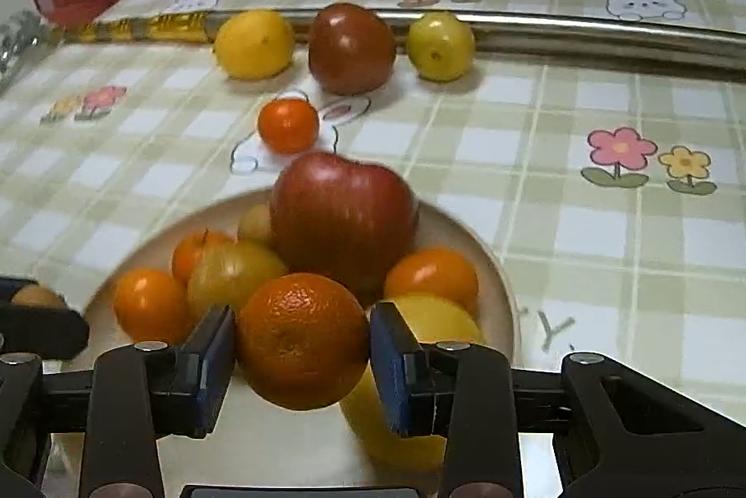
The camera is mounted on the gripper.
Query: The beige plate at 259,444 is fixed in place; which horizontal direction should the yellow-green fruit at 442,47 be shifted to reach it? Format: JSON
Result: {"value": "left"}
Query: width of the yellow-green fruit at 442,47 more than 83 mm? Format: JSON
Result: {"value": false}
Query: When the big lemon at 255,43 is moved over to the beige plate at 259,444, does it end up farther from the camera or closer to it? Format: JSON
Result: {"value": "closer"}
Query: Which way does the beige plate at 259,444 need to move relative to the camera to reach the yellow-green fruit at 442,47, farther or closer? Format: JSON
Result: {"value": "farther"}
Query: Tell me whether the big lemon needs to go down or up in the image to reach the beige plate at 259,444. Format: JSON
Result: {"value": "down"}
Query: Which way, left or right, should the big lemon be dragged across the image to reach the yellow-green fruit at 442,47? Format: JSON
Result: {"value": "right"}
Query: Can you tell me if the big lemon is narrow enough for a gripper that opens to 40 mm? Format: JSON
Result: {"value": false}
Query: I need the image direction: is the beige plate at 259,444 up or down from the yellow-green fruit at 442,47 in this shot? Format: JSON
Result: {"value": "down"}
